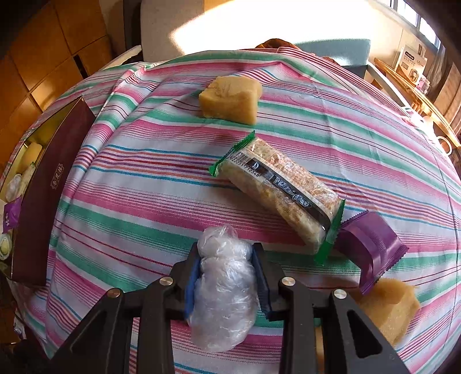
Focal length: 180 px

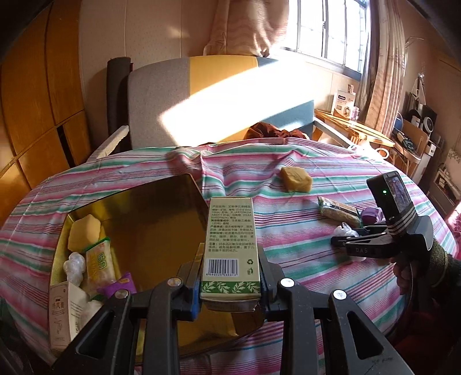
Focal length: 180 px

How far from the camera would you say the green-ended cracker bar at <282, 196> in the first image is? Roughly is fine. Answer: 12 cm
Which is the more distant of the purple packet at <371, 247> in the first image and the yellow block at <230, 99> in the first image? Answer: The yellow block
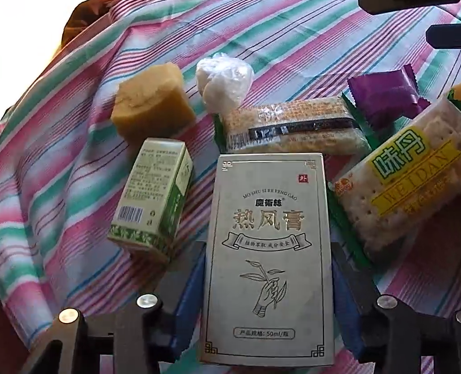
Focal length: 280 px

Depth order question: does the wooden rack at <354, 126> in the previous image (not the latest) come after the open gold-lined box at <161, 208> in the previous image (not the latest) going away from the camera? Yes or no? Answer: Yes
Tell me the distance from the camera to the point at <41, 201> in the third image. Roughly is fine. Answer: 20 cm
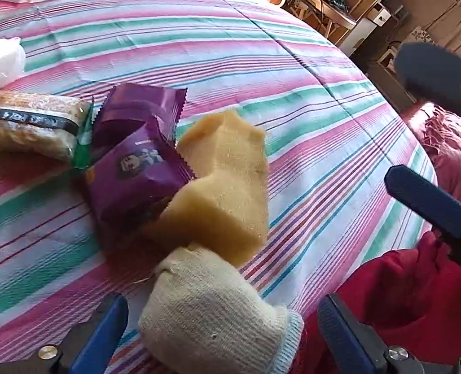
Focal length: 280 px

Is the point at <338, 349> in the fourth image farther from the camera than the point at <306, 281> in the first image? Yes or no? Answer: No
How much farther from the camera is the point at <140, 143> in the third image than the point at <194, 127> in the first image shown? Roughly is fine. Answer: 3 cm
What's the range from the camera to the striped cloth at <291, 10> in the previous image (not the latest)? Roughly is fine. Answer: 29 cm
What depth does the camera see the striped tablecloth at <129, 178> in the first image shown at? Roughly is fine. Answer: 15 cm
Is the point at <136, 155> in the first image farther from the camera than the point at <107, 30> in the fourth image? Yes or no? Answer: No
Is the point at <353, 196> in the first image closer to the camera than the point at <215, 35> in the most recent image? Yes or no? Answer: Yes
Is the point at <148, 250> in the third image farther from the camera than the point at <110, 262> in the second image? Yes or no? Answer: No
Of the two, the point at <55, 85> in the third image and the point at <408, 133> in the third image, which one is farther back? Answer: The point at <55, 85> in the third image
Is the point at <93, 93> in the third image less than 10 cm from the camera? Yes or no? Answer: No
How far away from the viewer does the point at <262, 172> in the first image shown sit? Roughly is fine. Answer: 12 cm
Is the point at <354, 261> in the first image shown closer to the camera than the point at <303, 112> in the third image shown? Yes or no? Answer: Yes
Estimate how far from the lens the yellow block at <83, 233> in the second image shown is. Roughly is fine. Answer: 23 cm
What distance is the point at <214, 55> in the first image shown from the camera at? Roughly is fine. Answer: 23 cm
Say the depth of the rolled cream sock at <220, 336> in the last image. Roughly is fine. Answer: 10 cm
